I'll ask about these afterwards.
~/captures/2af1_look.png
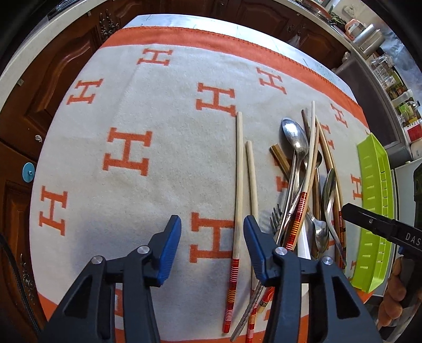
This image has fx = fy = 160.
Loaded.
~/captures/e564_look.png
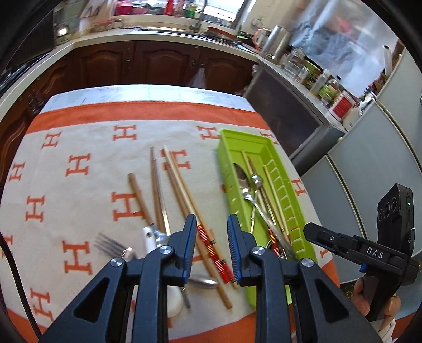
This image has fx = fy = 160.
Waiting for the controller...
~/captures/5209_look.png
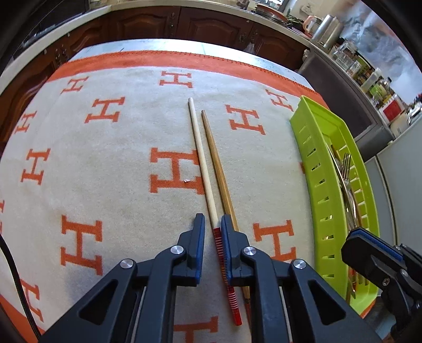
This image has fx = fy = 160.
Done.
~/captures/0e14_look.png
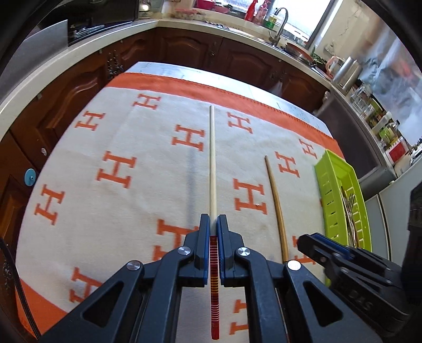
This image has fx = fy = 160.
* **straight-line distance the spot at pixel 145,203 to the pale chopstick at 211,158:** 9 cm
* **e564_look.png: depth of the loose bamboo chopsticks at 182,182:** 25 cm
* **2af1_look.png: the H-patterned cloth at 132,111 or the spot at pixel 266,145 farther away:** the spot at pixel 266,145
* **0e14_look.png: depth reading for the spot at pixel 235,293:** 14 cm
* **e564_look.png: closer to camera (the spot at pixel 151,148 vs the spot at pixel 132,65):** the spot at pixel 151,148
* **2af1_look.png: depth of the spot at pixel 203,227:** 13 cm
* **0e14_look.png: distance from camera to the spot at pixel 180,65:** 73 cm
